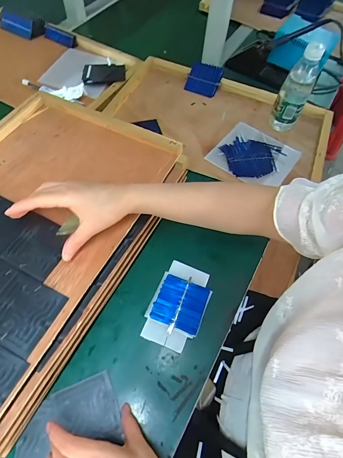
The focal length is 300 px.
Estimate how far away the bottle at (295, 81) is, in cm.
61.9
